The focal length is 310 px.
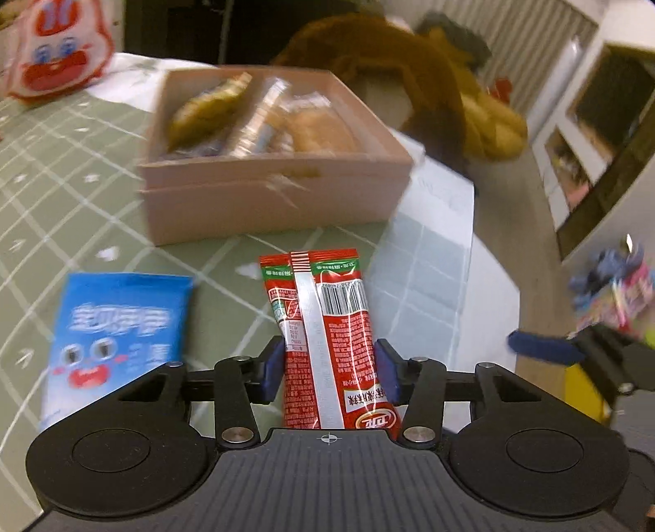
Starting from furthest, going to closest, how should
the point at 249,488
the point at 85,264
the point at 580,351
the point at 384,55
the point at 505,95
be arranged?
the point at 505,95
the point at 384,55
the point at 85,264
the point at 580,351
the point at 249,488

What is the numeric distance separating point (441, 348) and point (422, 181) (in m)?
0.206

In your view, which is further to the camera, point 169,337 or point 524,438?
point 169,337

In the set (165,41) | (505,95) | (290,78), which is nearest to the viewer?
(290,78)

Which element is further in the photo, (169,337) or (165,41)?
(165,41)

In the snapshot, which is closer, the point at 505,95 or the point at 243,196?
the point at 243,196

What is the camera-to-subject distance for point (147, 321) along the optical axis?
0.150 metres

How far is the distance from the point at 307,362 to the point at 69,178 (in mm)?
287

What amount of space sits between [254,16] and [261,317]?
2324mm

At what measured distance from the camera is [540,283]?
5.214 ft

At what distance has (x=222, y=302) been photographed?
0.187 meters

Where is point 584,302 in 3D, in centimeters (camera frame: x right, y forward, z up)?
(169.5, 149.7, -22.9)

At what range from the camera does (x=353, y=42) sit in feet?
1.954

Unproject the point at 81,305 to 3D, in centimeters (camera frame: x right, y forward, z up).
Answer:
(-14.7, 14.0, -2.3)

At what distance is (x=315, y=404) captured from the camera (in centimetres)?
13.7

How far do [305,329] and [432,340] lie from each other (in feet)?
0.339

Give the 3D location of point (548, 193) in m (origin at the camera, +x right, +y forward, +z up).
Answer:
(2.212, 2.447, 0.739)

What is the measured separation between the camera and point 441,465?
4.9 centimetres

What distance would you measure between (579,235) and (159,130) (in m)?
2.501

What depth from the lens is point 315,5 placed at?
4.687 feet

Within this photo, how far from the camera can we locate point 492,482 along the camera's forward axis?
0.041 meters

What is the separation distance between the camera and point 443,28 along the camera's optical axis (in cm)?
137.5

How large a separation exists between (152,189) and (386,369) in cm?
16.4
